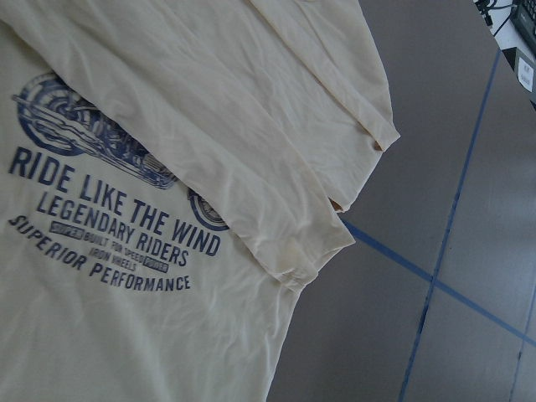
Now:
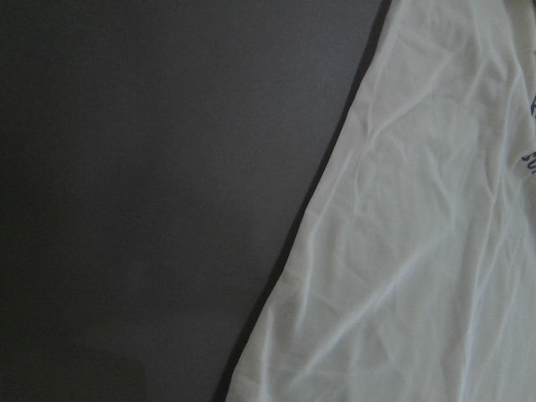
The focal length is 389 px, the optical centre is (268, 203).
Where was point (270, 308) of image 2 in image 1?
out of view
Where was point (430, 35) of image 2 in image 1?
out of view
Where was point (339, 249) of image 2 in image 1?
out of view
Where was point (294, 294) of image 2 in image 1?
out of view
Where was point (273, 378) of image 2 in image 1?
out of view
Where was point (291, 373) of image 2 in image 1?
out of view
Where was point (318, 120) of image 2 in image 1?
out of view
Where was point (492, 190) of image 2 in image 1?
out of view
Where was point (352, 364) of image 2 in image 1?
out of view
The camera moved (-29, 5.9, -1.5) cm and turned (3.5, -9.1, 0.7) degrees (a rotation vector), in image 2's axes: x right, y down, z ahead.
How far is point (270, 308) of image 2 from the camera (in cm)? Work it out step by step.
Match in image 1: out of view, so can't triangulate
Depth ≈ 17.2 cm
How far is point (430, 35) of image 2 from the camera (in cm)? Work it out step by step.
Match in image 1: out of view, so can't triangulate
Depth ≈ 22.3 cm
